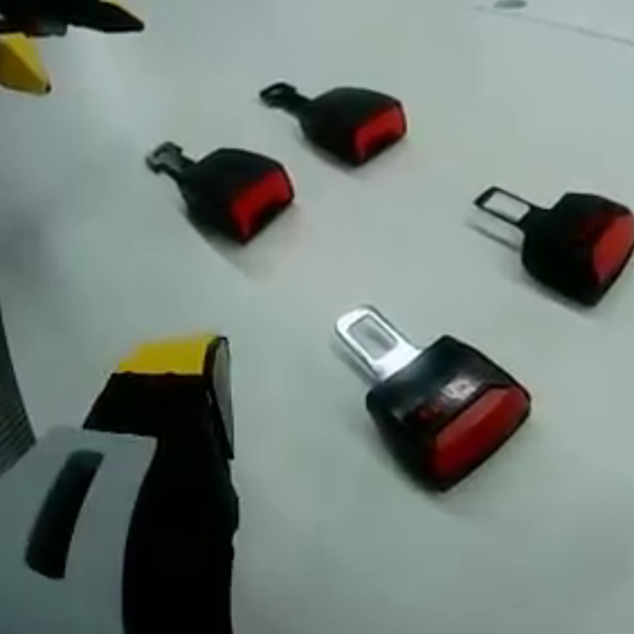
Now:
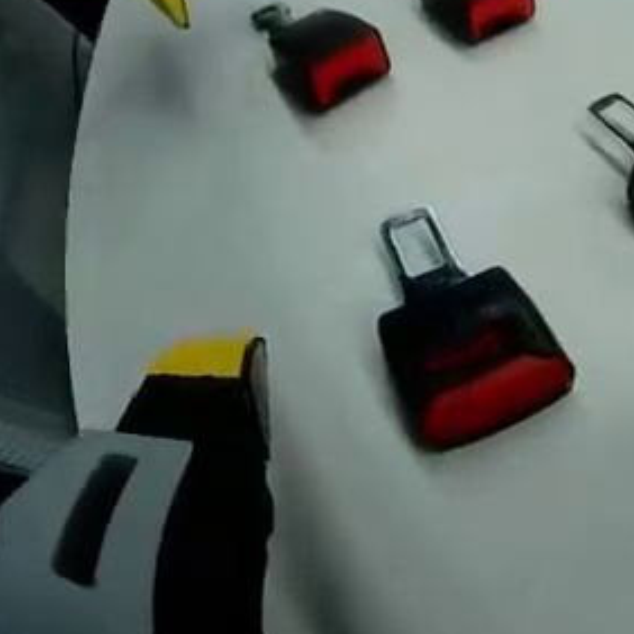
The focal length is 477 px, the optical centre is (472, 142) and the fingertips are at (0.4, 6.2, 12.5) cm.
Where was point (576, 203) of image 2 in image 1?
[482, 277]
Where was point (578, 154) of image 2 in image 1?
[474, 241]
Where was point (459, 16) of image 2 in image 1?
[345, 142]
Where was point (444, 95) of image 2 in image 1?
[346, 213]
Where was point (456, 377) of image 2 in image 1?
[445, 418]
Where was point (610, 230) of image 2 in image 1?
[514, 292]
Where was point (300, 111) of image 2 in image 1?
[224, 244]
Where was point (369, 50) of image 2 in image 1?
[276, 182]
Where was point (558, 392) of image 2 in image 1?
[524, 415]
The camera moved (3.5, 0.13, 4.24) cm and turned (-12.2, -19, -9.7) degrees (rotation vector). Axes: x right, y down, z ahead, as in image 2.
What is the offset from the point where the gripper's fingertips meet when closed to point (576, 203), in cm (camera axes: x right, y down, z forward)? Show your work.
Same point in image 1: (482, 277)
Lens distortion: small
Corrected for the turn = (482, 277) rotated by (12.2, 19, 9.7) degrees = (628, 190)
Shift in x = 628 - 576 = 52 px
Pixels from centre = 628 - 472 = 156 px
Depth = (focal length × move right - pixels from centre × move ahead) / shift = (477 × 3.5 - 156 × 4.24) / 52 = (1669.5 - 661.44) / 52 = 1008.06 / 52 = 19.4 cm
Right of the camera = (x - centre x) × depth / focal length = (576 - 472) × 19.4 / 477 = 4.2 cm
Down from the camera = (y - centre y) × depth / focal length = (203 - 142) × 19.4 / 477 = 2.5 cm
Offset = (right, down, depth) - fingertips = (4.2, 2.5, 19.4) - (0.4, 6.2, 12.5) = (3.8, -3.7, 6.9) cm
Between the fingers? no
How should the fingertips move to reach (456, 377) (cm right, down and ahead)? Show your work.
Same point in image 1: (445, 418)
Lens distortion: too large to triangulate
Depth by eye ≈ 12.6 cm
Right of the camera ≈ -0.5 cm
Down from the camera ≈ 6.8 cm
Offset = (right, down, depth) - fingertips = (-0.5, 6.8, 12.6) - (0.4, 6.2, 12.5) = (-0.9, 0.6, 0.1) cm
Between the fingers? yes
